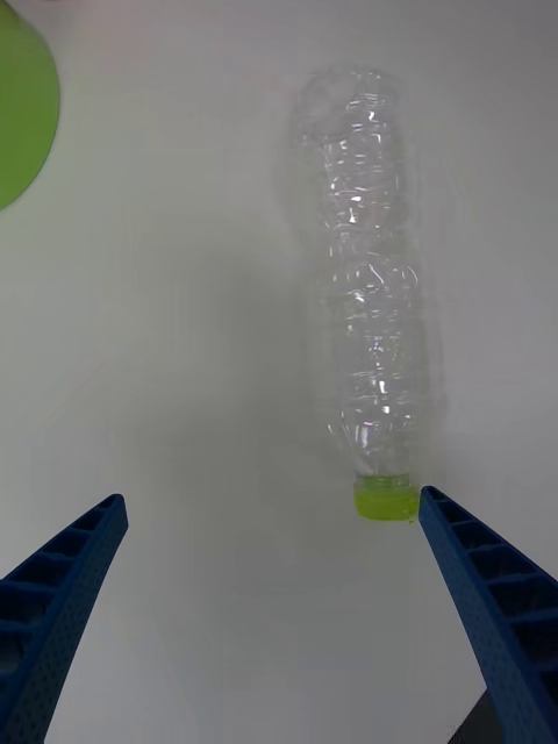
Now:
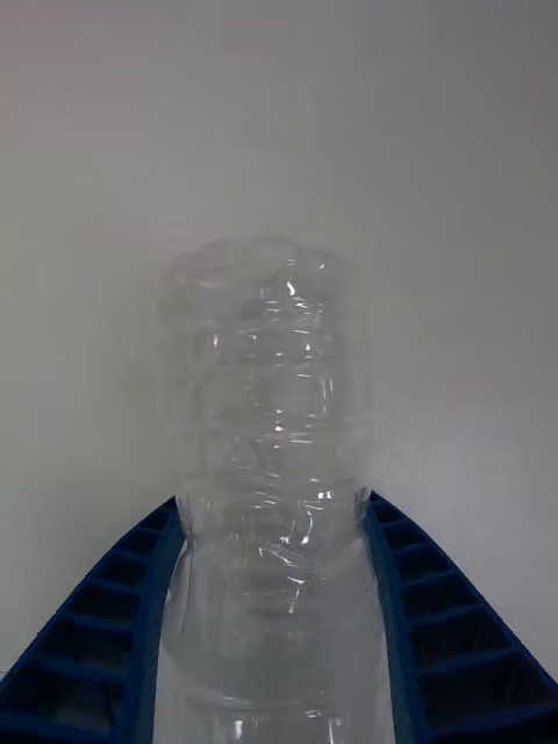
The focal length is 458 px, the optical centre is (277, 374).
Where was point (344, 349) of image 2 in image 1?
[408, 152]
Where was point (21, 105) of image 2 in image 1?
[175, 22]
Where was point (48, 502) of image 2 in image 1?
[226, 278]
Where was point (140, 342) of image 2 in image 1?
[273, 170]
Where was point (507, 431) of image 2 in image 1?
[519, 189]
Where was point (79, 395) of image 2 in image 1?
[238, 211]
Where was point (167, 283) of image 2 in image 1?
[288, 129]
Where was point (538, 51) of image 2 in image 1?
out of view
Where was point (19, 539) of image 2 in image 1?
[211, 302]
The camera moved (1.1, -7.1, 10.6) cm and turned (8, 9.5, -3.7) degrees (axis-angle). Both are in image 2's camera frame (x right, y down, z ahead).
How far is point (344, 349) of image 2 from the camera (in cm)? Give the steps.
Match in image 1: (408, 152)
Lens distortion: small
Without the rotation = (408, 152) rotated by (-8, -9.5, 3.7) degrees = (335, 238)
Parallax in y = 238 - 349 = -111 px
Pixels from centre = 238 - 374 = -136 px
Depth = (focal length * move down - pixels from centre * move ahead) / parallax = (458 * (-7.1) - (-136) * 10.6) / (-111) = (-3251.8 - (-1441.6)) / (-111) = -1810.2 / (-111) = 16.3 cm
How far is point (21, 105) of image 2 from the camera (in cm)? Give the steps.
Match in image 1: (175, 22)
Lens distortion: small
Without the rotation = (175, 22) rotated by (-8, -9.5, 3.7) degrees = (126, 94)
Parallax in x = 126 - 21 = 105 px
Pixels from centre = 126 - 277 = -151 px
Depth = (focal length * move right - pixels from centre * move ahead) / parallax = (458 * 1.1 - (-151) * 10.6) / 105 = (503.8 - (-1600.6)) / 105 = 2104.4 / 105 = 20.0 cm
